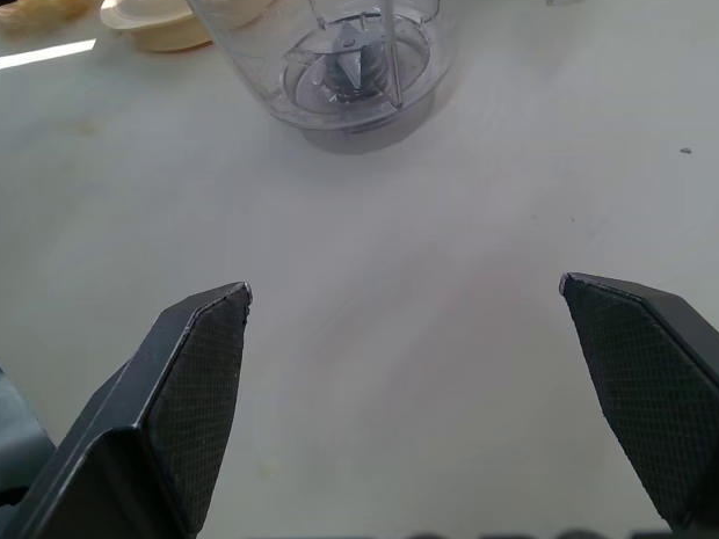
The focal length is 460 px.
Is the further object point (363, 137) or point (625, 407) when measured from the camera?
point (363, 137)

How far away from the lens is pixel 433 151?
0.685 ft

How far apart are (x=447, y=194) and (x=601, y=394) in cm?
12.0

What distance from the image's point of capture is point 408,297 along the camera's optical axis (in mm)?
166

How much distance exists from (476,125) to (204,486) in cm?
19.0

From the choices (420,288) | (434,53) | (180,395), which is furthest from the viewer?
(434,53)

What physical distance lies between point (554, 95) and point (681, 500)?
0.626 ft

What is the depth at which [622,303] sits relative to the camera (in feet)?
0.262

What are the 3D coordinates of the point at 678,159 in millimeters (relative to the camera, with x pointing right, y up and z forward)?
(126, 43, 178)

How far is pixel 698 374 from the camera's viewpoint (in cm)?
6.1

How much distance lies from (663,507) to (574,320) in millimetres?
39

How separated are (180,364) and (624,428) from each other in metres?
0.076

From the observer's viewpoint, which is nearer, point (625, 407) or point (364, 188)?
point (625, 407)

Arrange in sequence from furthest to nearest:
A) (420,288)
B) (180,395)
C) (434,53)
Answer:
(434,53), (420,288), (180,395)

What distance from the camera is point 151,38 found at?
1.002 ft

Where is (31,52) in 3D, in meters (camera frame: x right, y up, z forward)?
(-0.261, 0.173, 0.358)

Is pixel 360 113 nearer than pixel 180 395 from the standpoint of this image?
No

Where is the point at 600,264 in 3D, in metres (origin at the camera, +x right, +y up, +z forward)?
(0.083, 0.002, 0.157)

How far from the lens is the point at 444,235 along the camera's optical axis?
181 millimetres

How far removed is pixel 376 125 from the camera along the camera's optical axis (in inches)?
8.61

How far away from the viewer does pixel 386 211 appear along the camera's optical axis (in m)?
0.195

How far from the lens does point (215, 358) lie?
0.080 meters

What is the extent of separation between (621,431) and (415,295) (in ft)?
0.300
